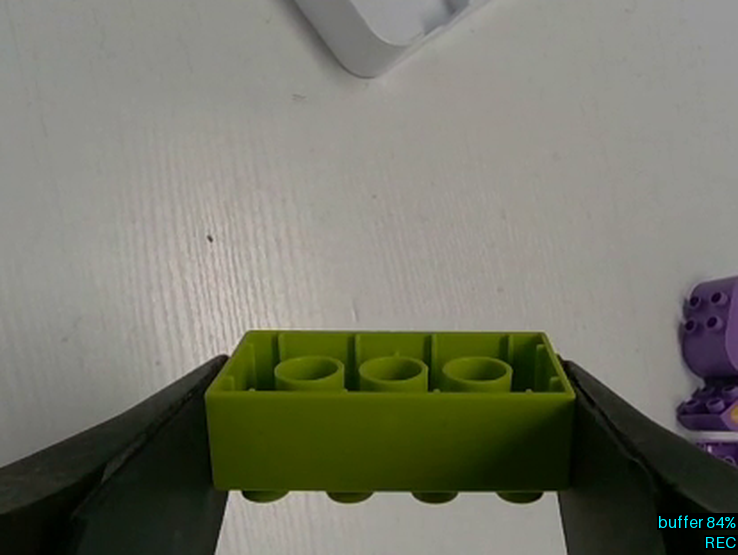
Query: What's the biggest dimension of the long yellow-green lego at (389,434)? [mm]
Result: 64
